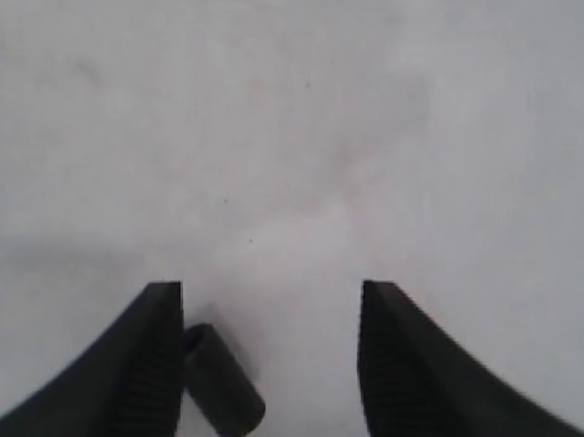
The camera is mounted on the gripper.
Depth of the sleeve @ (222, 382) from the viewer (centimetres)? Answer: 19.1
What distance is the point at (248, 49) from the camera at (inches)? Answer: 7.8
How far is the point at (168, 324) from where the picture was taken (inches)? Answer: 4.0
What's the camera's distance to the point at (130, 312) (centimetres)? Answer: 10.2
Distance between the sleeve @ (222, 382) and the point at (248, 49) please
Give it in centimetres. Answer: 10.5
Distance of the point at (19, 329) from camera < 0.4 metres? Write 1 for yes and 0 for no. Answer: 1
